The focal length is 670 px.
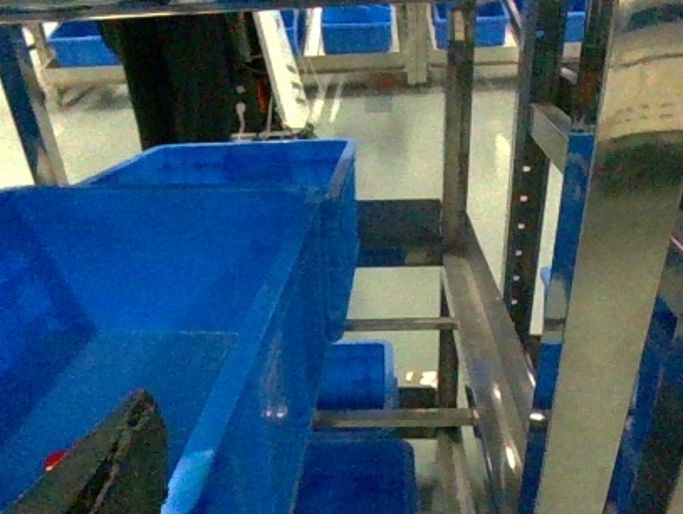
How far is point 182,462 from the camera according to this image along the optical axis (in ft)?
0.928

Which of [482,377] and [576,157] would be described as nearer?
[576,157]

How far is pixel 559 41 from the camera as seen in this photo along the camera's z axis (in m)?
0.911

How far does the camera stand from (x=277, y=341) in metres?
0.434

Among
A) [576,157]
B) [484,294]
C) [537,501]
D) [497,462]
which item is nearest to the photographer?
[576,157]

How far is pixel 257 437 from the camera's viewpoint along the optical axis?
0.374 m

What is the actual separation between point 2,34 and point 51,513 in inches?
42.23

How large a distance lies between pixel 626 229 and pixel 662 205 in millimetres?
15

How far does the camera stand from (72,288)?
0.706m

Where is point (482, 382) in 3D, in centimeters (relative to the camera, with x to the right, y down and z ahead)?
(14.3, 12.8, 67.6)

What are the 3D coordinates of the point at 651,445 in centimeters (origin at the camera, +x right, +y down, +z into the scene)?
(19.3, 11.8, 40.7)

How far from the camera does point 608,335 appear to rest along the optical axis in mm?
296

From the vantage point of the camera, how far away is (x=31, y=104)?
1.054m

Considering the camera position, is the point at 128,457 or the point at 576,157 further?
the point at 576,157

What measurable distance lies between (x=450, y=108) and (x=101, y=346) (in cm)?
60.3

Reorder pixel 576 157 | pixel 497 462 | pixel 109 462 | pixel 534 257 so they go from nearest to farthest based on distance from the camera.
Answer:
pixel 109 462
pixel 576 157
pixel 497 462
pixel 534 257

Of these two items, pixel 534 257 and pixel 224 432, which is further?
pixel 534 257

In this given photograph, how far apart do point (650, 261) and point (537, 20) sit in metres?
0.711

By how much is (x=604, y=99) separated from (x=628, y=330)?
107 millimetres

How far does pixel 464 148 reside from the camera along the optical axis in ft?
3.397

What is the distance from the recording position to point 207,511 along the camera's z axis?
28.4cm

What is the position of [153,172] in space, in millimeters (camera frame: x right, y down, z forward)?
(-286, -128, 1042)

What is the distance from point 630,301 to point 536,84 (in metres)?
0.711
